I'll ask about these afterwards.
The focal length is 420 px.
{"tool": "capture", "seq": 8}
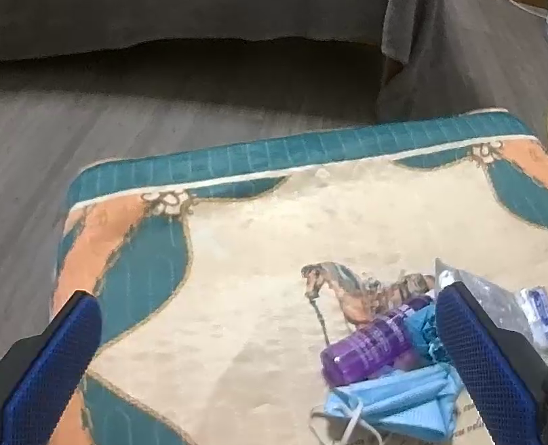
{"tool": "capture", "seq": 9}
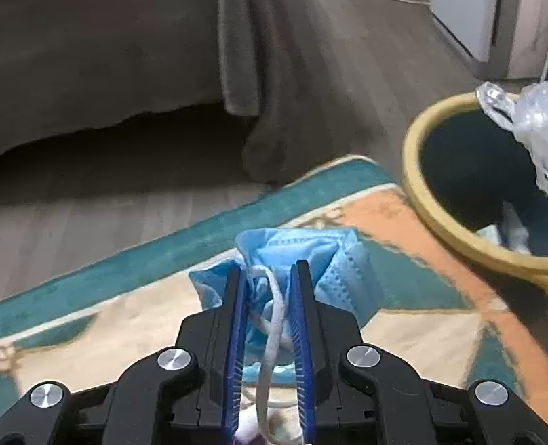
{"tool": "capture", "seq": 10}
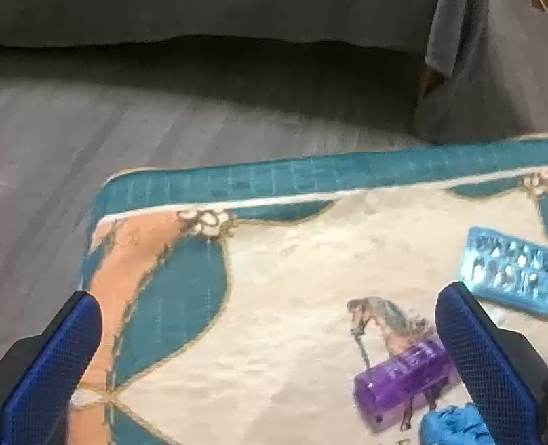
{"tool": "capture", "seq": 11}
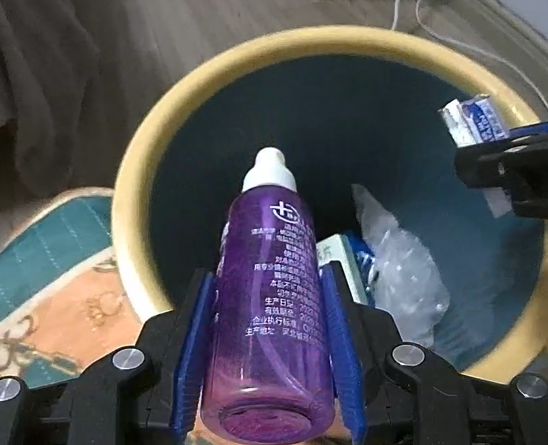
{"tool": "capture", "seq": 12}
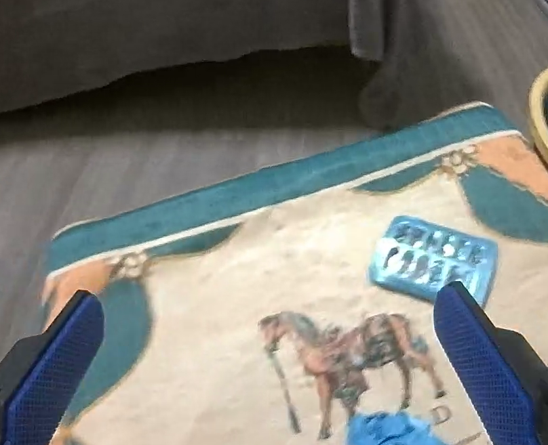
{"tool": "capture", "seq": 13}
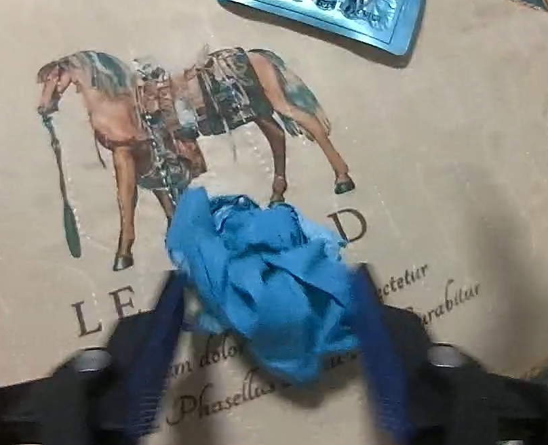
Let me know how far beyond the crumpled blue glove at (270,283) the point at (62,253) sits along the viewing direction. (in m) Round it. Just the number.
0.03
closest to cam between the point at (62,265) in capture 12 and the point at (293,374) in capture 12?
point at (293,374) in capture 12
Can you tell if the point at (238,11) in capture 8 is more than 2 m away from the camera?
no
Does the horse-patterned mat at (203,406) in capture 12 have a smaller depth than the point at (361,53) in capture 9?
yes
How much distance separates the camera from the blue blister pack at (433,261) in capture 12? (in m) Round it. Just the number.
0.32
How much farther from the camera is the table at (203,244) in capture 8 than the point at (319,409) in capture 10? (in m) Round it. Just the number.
0.09
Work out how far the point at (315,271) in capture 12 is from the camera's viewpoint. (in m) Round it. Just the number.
0.35
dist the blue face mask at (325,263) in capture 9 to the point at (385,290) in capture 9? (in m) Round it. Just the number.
0.22
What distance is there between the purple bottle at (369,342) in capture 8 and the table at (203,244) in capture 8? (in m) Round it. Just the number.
0.16
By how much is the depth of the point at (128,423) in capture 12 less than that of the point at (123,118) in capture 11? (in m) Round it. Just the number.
0.32
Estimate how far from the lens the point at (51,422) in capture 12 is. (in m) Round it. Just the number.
0.08
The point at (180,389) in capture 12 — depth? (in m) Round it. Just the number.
0.30
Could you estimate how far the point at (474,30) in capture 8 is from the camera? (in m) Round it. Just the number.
1.07
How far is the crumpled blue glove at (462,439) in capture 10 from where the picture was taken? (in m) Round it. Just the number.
0.22
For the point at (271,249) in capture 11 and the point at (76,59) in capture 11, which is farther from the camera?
point at (76,59) in capture 11
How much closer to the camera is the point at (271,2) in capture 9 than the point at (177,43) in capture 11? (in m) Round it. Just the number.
0.10
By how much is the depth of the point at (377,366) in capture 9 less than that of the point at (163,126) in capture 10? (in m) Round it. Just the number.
0.71
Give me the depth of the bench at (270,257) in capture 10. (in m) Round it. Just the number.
0.34
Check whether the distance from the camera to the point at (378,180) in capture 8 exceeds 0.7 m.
no
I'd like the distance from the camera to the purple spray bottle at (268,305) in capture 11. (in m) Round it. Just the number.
0.10
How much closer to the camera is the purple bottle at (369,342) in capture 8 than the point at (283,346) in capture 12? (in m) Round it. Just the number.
0.05
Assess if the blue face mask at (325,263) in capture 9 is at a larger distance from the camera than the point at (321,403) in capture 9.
yes
